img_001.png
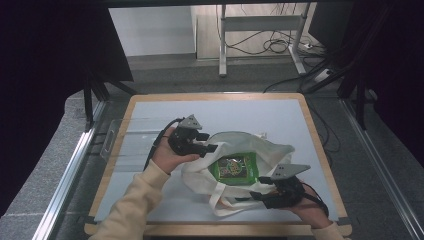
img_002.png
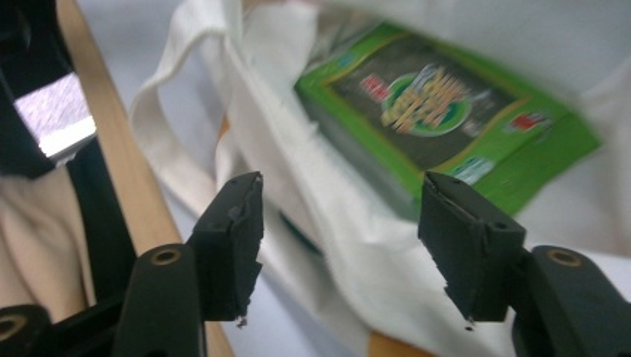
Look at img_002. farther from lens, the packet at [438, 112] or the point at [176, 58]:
the packet at [438, 112]
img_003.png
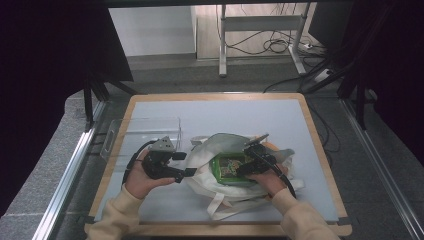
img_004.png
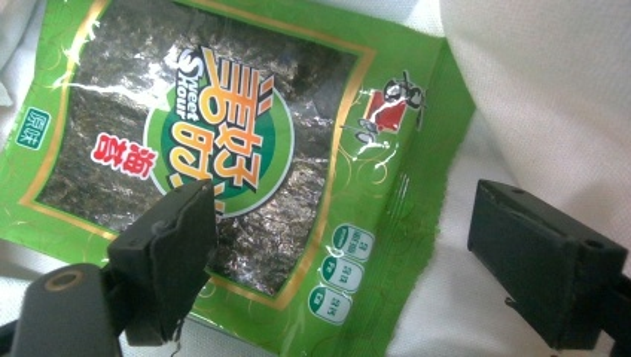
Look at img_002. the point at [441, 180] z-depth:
9 cm
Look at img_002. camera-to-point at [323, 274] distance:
17 cm
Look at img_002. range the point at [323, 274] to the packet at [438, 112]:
12 cm
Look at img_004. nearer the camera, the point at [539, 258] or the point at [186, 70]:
the point at [539, 258]
